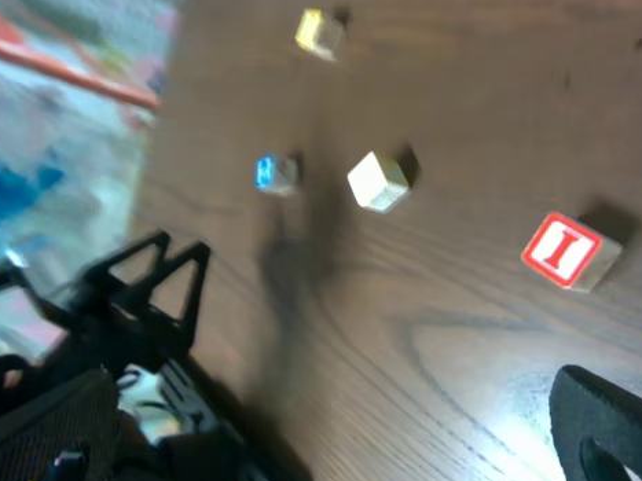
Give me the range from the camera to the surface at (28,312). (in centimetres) The depth is 104.7 centimetres.
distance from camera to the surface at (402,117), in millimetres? Estimated at 358 millimetres.
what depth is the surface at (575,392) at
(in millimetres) Close to 82 millimetres.
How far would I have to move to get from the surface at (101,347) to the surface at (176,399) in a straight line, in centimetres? ~24.6 centimetres
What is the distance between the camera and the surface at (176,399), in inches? Approximately 21.3 inches.
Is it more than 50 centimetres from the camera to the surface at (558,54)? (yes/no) no
